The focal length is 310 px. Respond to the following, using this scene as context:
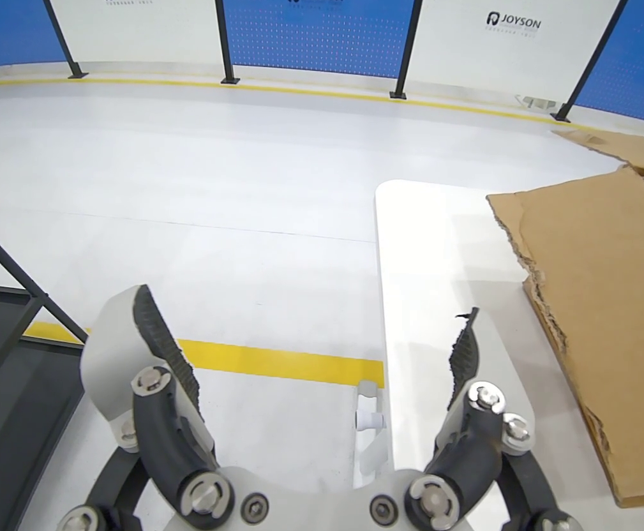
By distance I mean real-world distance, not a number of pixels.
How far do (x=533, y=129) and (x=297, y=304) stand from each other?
2437mm

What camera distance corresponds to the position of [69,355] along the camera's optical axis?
90.2cm

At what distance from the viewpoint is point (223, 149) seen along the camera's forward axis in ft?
6.064

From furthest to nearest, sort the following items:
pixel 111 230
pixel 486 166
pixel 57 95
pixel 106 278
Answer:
1. pixel 57 95
2. pixel 486 166
3. pixel 111 230
4. pixel 106 278

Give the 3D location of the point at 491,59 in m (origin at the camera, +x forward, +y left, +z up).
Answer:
(2.368, -1.274, 1.548)

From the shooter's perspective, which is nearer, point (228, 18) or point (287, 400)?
point (287, 400)

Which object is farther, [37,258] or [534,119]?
[534,119]

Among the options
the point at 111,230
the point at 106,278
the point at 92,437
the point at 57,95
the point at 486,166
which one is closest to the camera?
the point at 92,437

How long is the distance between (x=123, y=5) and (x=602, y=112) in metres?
3.869

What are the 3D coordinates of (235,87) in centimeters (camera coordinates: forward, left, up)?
(247.7, 67.6, 139.1)

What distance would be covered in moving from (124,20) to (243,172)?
6.054 ft

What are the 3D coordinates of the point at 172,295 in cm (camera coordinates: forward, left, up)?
(113.7, 56.9, -11.1)

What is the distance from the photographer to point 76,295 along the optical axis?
1107mm

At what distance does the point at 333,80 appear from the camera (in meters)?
2.551

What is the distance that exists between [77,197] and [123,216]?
310 mm

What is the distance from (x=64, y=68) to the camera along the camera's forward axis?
8.271 feet

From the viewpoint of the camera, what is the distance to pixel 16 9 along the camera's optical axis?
220.7 cm

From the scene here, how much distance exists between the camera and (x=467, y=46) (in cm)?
232.8

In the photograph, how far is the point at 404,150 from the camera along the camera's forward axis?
6.546 feet

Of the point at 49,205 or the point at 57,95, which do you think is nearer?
the point at 49,205

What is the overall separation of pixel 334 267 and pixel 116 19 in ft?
8.815

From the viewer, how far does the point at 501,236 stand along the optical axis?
1.397ft

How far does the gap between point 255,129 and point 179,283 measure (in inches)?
50.86
